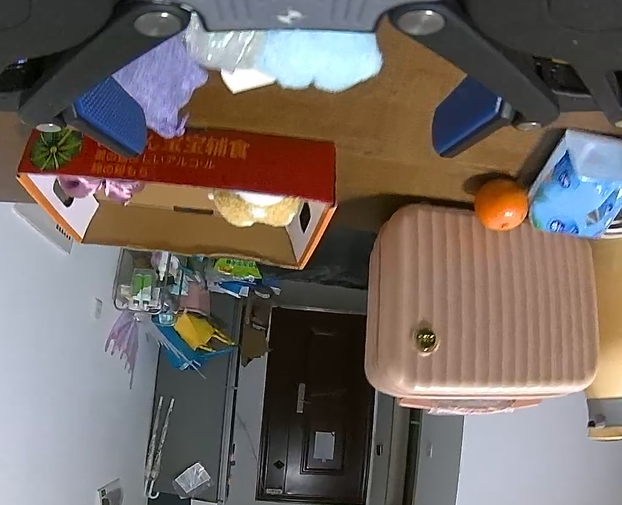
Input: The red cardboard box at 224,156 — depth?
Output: approximately 41.5 centimetres
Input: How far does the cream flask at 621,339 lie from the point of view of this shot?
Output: approximately 51.2 centimetres
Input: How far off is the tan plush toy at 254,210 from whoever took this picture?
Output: approximately 48.6 centimetres
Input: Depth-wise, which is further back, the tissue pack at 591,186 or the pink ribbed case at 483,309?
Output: the pink ribbed case
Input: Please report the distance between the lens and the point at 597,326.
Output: approximately 49.7 centimetres
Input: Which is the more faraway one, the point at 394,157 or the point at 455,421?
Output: the point at 455,421
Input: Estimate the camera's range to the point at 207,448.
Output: approximately 274.5 centimetres
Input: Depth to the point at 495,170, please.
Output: approximately 46.2 centimetres
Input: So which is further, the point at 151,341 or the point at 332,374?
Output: the point at 332,374
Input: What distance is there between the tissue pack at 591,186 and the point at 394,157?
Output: approximately 20.5 centimetres
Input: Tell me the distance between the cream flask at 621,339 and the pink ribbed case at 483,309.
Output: approximately 24.2 centimetres
